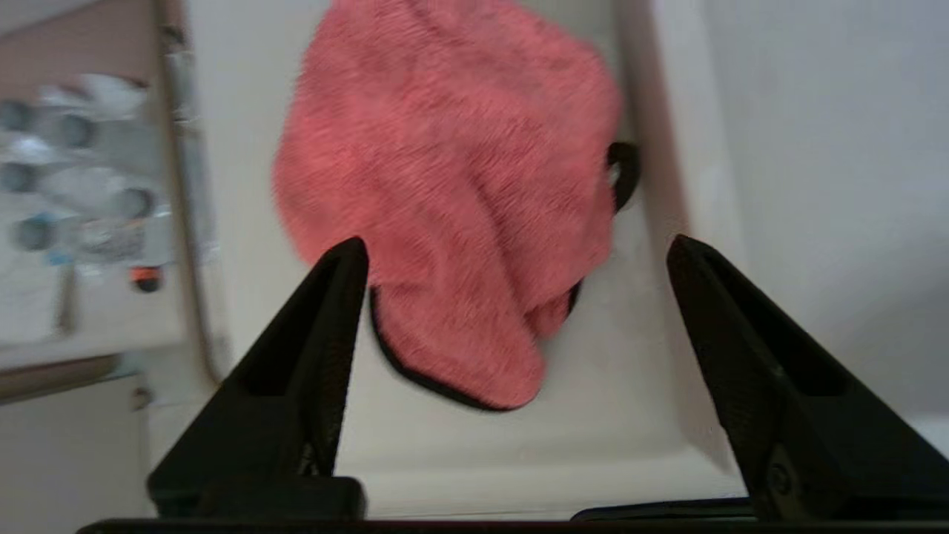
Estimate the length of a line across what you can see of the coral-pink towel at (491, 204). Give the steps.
Real size ≈ 12.8 cm
Endpoints: (292, 102), (603, 261)
Size in the image = √((603 - 292)² + (261 - 102)²) = 349 px
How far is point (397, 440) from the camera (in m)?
0.23
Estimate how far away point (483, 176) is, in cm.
16.2
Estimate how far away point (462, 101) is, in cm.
14.8
